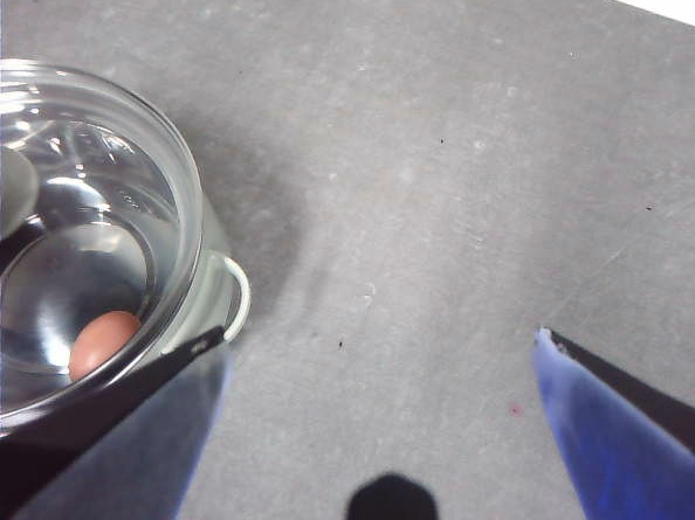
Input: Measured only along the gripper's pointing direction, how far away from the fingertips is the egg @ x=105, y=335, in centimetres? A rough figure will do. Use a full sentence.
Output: The gripper's remaining advance to be level with the egg @ x=105, y=335 is 20cm.
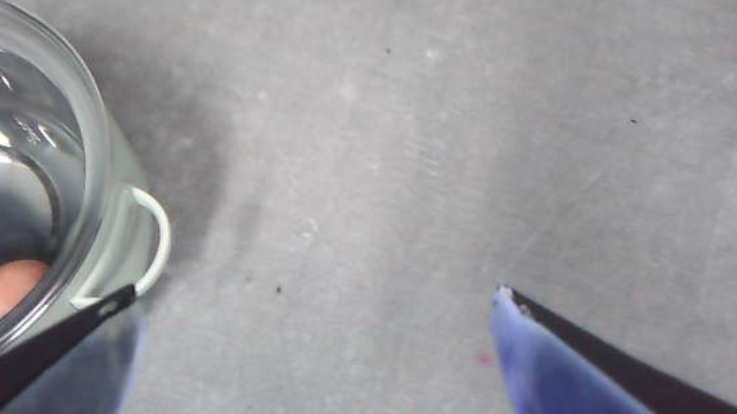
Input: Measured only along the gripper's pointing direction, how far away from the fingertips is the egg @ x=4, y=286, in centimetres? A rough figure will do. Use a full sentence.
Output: The gripper's remaining advance to be level with the egg @ x=4, y=286 is 21cm.
